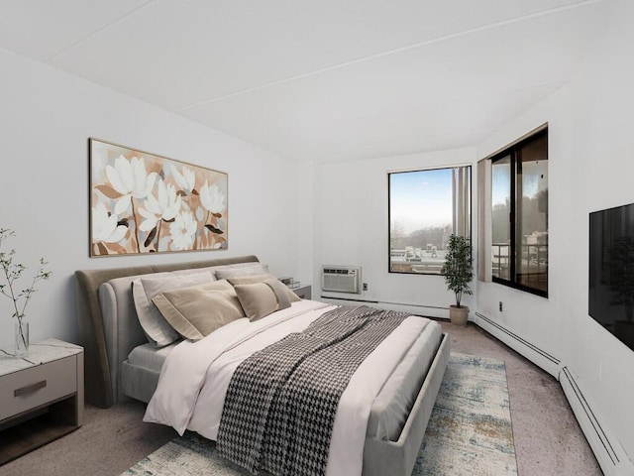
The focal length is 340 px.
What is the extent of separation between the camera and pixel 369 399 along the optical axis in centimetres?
167

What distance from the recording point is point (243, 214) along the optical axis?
438 cm

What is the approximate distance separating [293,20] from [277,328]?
2.08 m

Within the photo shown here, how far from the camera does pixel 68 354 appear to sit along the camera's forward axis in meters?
2.18

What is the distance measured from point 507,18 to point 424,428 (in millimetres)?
2355

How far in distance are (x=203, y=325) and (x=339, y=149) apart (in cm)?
329

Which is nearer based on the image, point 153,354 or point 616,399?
point 616,399

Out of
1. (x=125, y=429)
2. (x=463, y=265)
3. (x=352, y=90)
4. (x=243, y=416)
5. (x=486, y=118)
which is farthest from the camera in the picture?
(x=463, y=265)

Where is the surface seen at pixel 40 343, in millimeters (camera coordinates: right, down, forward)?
(-1908, 727, 2350)

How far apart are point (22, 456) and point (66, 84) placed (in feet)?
8.19

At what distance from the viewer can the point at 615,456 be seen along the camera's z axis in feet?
5.78

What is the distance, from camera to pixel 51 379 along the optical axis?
2.08 metres

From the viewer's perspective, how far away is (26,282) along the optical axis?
236 centimetres

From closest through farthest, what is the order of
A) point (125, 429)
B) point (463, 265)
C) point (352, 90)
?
1. point (125, 429)
2. point (352, 90)
3. point (463, 265)

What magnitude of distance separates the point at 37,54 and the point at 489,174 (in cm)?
464

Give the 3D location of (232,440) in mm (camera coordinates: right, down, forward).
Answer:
(-451, 1080, 1817)

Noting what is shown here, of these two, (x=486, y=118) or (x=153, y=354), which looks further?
(x=486, y=118)

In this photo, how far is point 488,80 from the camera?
2756mm

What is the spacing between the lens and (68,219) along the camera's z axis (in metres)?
2.59

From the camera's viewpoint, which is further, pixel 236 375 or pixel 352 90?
pixel 352 90

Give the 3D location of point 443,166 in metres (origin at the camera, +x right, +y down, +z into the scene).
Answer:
(1.86, -1.05, 5.01)

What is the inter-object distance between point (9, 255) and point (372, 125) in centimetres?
340

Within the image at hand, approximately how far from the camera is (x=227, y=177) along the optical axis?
161 inches
